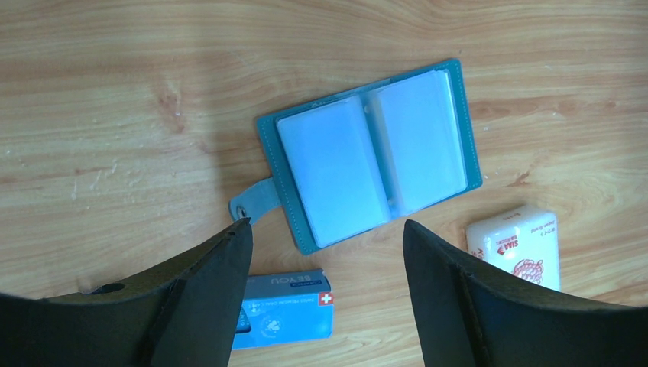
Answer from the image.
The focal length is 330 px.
In the real world, how long is the light blue card holder at pixel 370,148?
A. 193.7 centimeters
B. 89.4 centimeters
C. 19.0 centimeters
D. 41.3 centimeters

C

Quick check: the light blue card holder at pixel 370,148 wider than 4.3 centimeters?
A. No
B. Yes

B

How far off is the light blue card holder at pixel 370,148 from whoever took this picture?
A. 14.1 centimeters
B. 66.0 centimeters
C. 23.6 centimeters
D. 39.4 centimeters

C

